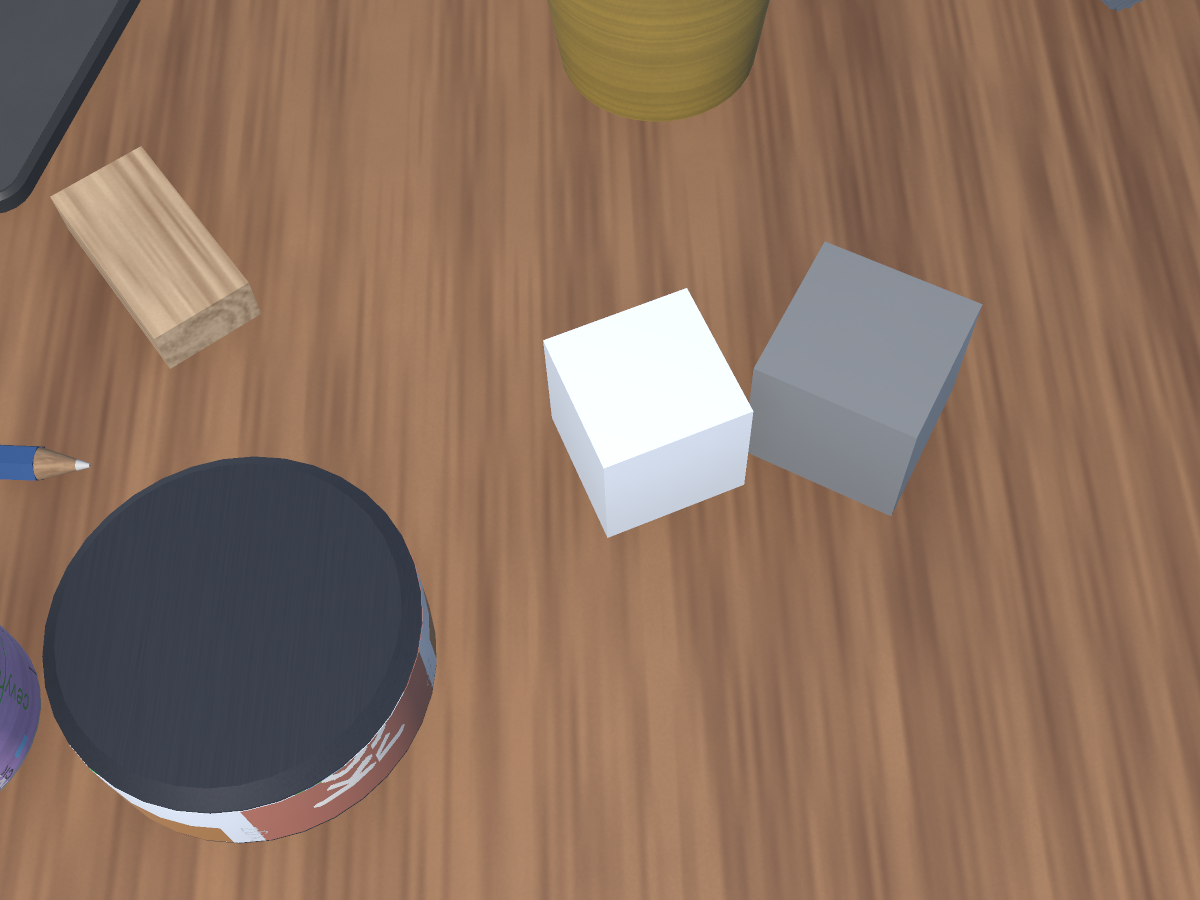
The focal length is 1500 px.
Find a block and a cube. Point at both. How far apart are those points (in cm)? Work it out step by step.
Block: at (157, 256), depth ≈ 40.5 cm
Cube: at (648, 411), depth ≈ 35.1 cm
Offset across the image ≈ 13.8 cm
Depth offset = 40.5 - 35.1 = 5.4 cm
Distance = √(offset across the image² + depth offset²) = √(13.8² + 5.4²) = 14.8 cm
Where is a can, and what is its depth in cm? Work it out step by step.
Pixel: (242, 649)
Edge pixels: (113, 789), (378, 506)
Span in the image = √((378 - 113)² + (789 - 506)²) = 388 px
Real span ≈ 8.4 cm
Distance from the camera = focal length × real span / span in the image = 1500 × 8.4 / 388 = 32.5 cm
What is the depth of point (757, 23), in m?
0.42
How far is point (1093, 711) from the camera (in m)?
0.35
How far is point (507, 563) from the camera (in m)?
0.38
